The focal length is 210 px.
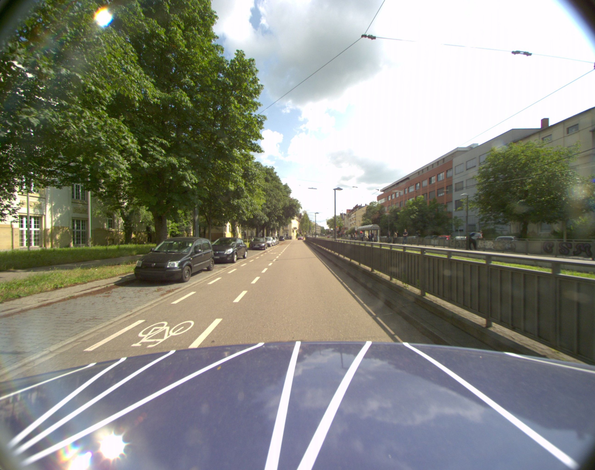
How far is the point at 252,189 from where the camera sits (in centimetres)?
2092

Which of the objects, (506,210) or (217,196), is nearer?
(217,196)

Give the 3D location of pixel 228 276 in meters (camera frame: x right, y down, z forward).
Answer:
(-2.97, 1.66, 8.86)

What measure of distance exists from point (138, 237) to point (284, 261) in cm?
3304

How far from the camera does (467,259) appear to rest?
1358cm

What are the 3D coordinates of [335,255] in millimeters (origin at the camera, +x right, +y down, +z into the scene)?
(2406, 1188, 13717)

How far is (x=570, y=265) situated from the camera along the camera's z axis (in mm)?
8816

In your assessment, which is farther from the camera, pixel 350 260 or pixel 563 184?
pixel 563 184

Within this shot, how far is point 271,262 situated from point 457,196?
57189 mm

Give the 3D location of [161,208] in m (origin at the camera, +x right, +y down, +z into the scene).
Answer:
(-7.31, -1.54, 11.17)

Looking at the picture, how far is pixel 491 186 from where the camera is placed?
25.7 m

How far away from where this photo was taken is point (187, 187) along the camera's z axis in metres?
9.84

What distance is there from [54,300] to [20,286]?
244cm

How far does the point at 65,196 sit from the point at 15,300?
1011 inches

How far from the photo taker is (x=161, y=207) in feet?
38.7

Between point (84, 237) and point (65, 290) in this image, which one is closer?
point (65, 290)

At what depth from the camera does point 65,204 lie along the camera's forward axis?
22.3 m

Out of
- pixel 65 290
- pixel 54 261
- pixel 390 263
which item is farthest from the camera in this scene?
pixel 54 261

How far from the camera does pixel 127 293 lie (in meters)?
6.17

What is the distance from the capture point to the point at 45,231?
20734 mm

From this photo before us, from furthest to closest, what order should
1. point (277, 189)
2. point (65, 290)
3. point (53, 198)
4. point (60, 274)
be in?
1. point (277, 189)
2. point (53, 198)
3. point (60, 274)
4. point (65, 290)

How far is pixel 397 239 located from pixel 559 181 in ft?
49.4

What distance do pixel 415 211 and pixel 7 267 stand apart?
54.1 m
